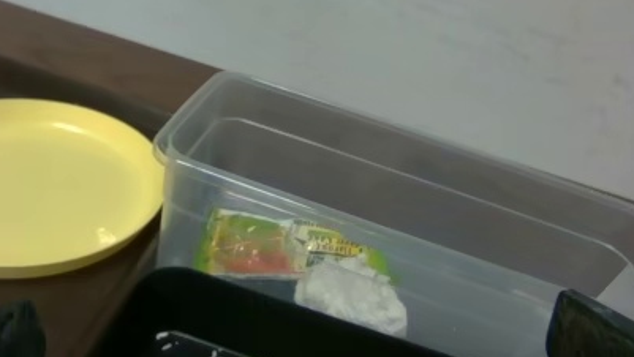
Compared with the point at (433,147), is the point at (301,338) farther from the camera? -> Nope
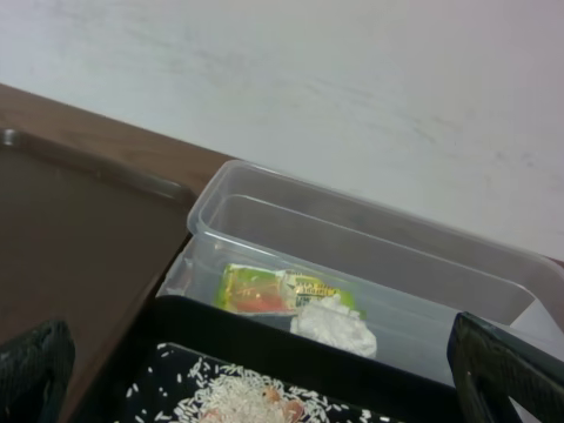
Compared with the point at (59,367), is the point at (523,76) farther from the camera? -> Yep
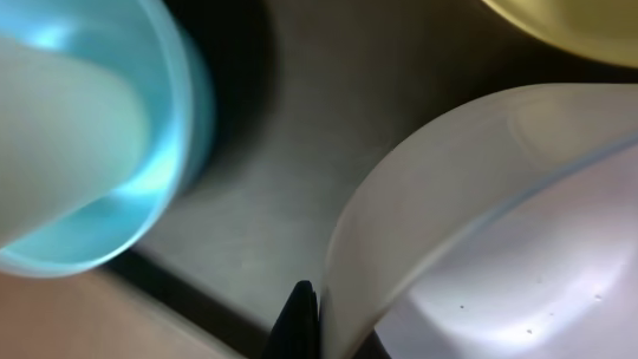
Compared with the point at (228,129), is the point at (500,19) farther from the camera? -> Nope
